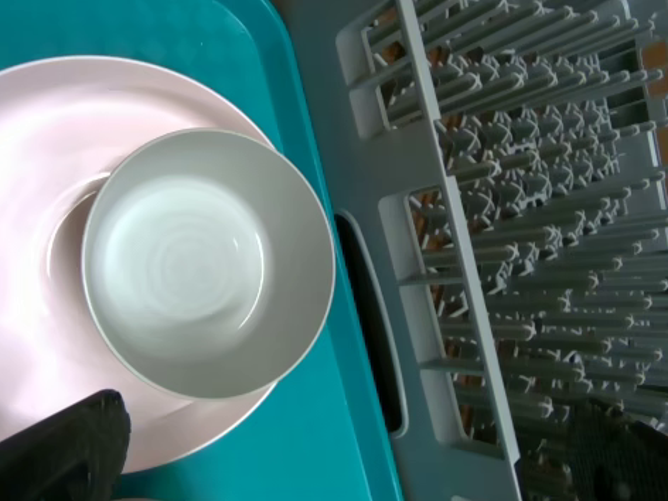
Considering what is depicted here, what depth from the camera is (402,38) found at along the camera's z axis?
0.231 m

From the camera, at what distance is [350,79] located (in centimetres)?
26.0

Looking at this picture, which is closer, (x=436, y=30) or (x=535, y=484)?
(x=535, y=484)

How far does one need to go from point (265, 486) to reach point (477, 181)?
0.921ft

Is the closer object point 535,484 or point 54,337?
point 54,337

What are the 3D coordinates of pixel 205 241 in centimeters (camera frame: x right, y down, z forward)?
(-6.7, -0.5, 24.2)

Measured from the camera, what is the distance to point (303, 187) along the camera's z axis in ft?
0.769

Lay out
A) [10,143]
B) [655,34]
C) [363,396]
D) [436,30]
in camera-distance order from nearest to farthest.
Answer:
1. [10,143]
2. [363,396]
3. [436,30]
4. [655,34]

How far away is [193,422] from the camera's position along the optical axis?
0.228m

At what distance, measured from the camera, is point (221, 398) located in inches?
7.83

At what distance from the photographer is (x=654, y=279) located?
0.473 meters

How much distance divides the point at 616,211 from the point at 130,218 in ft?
1.770

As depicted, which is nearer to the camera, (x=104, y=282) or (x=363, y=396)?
(x=104, y=282)

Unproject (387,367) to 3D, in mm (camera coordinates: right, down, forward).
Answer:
(34, 75, 292)

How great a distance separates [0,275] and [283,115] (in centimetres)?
17.1

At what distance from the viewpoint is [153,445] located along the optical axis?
0.703 ft

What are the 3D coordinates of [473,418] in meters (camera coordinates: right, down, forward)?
(0.083, 0.100, 0.270)

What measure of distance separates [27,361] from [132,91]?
12.9 centimetres

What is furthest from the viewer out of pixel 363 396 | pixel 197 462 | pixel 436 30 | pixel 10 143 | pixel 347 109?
pixel 436 30

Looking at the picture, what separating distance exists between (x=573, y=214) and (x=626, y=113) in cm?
24.3

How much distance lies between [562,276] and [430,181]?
21.5 centimetres

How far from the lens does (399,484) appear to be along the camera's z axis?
0.999 ft

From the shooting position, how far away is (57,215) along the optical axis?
0.209 meters
